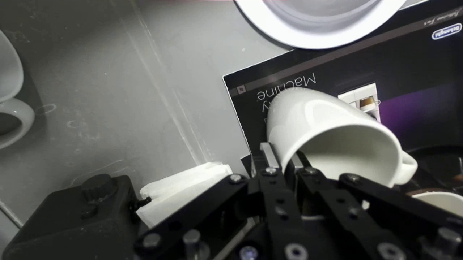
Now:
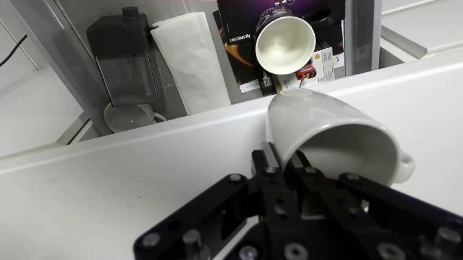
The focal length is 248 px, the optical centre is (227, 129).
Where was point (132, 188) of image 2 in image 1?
out of view
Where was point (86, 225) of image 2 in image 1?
out of view
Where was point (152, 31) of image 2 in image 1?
[139, 211]
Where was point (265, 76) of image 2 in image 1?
hidden
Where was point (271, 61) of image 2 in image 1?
hidden
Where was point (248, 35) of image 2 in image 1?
hidden
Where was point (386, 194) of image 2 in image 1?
on the gripper
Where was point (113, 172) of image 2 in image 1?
out of view
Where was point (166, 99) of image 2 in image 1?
out of view
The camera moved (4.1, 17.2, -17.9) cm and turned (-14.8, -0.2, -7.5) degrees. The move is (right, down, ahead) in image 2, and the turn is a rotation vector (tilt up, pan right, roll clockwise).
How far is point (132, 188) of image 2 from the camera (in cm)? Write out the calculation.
Same point in image 1: out of view, so can't triangulate
Estimated depth ~ 41.6 cm
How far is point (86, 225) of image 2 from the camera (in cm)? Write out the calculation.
Same point in image 1: out of view, so can't triangulate
Estimated depth ~ 47.9 cm
